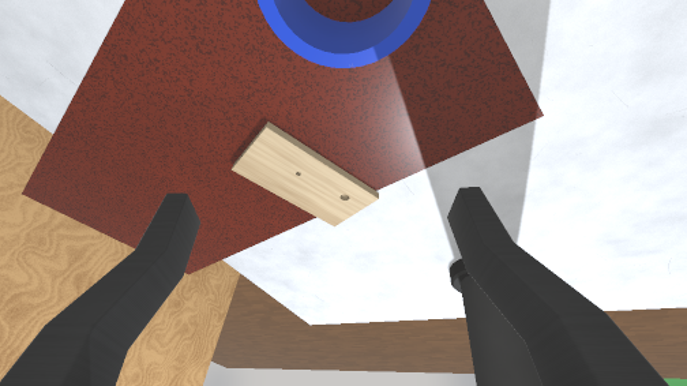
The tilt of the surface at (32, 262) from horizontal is 90 deg.
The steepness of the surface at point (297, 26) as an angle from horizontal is 89 deg.
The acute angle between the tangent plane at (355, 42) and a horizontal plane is 90 deg.
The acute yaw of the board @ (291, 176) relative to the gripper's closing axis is 38 deg.
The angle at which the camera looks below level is 40 deg.
